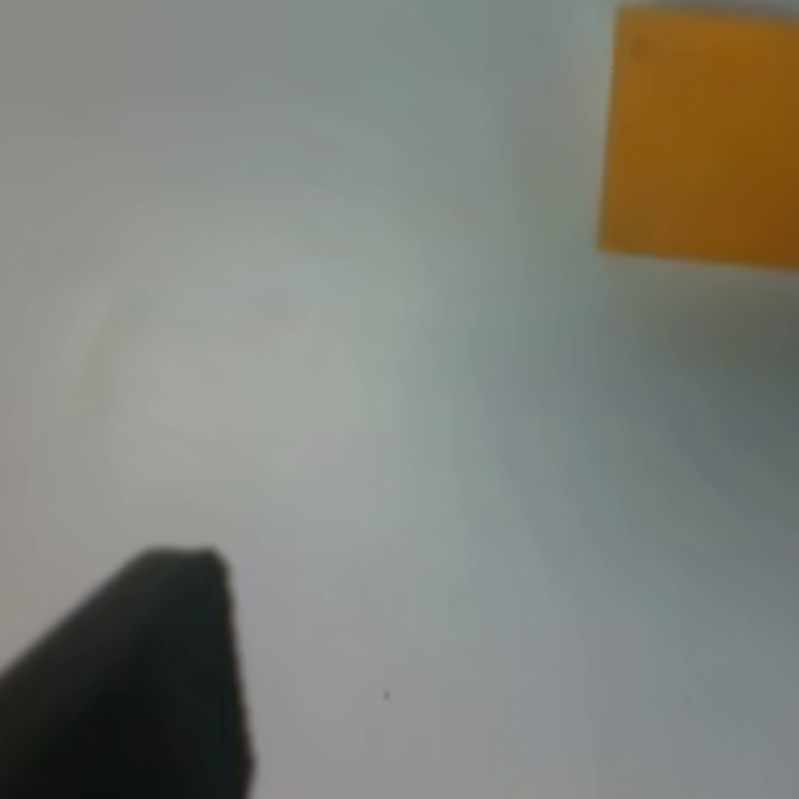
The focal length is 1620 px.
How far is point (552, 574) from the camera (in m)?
0.295
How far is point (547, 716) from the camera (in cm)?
29.5
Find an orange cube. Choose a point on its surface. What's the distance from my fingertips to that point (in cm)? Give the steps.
Where the fingertips would meet: at (697, 625), depth ≈ 12.0 cm
Orange cube: at (733, 146), depth ≈ 25.9 cm
Ahead = object depth - fingertip depth = 25.9 - 12.0 = 13.9 cm
Right of the fingertips ≈ 1.1 cm
Down from the fingertips ≈ -4.1 cm
Straight-line distance = √(ahead² + right² + down²) = √(13.9² + 1.1² + (-4.1)²) = 14.5 cm
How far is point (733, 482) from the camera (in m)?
0.296
